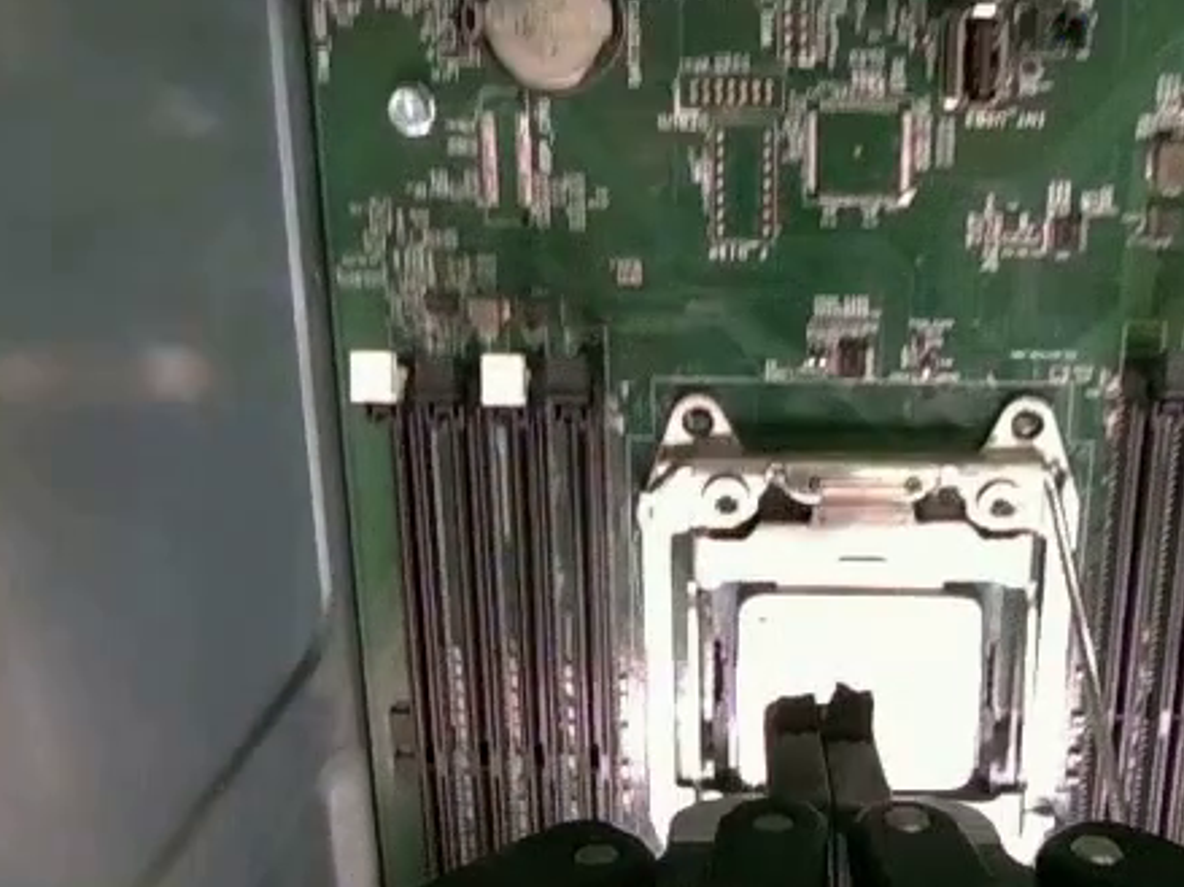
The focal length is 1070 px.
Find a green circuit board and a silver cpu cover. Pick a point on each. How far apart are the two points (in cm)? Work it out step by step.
Green circuit board: at (810, 206), depth ≈ 17.4 cm
Silver cpu cover: at (894, 575), depth ≈ 18.0 cm
Difference across the image ≈ 6.4 cm
Depth difference = 18.0 − 17.4 = 0.6 cm
Total distance = √(difference across the image² + depth difference²) = √(6.4² + 0.6²) = 6.4 cm
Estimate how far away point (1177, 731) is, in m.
0.19
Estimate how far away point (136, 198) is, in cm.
13.0
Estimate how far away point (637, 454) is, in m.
0.18
